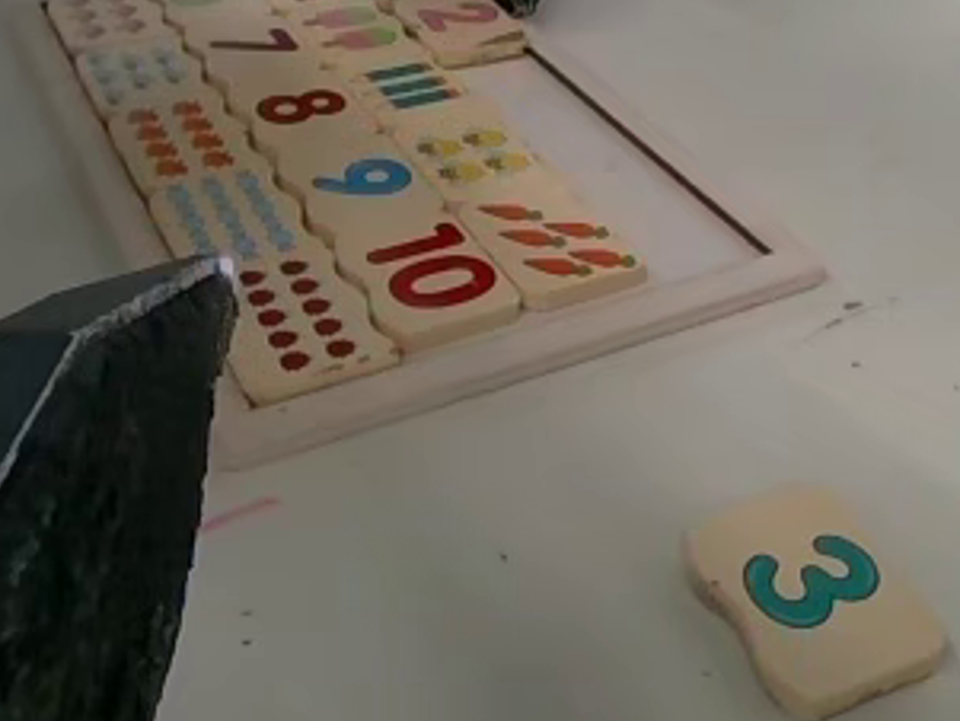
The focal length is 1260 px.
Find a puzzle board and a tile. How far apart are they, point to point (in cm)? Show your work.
Puzzle board: pixel (486, 224), depth ≈ 26.5 cm
Tile: pixel (834, 630), depth ≈ 18.3 cm
Gap across the image ≈ 8.1 cm
Depth gap = 26.5 − 18.3 = 8.2 cm
Distance = √(gap across the image² + depth gap²) = √(8.1² + 8.2²) = 11.5 cm
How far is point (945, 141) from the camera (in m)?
0.319
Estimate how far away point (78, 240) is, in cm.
26.0
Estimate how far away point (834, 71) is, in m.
0.349
